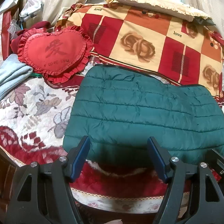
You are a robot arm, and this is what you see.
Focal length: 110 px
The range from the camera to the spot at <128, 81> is 25.2 centimetres.
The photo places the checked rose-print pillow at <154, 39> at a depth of 45.6 centimetres.
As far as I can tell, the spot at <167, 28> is 41.0 centimetres from the camera.
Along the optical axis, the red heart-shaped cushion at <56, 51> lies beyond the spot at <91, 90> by 18.0 centimetres.
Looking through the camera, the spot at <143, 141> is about 17.1 centimetres away.
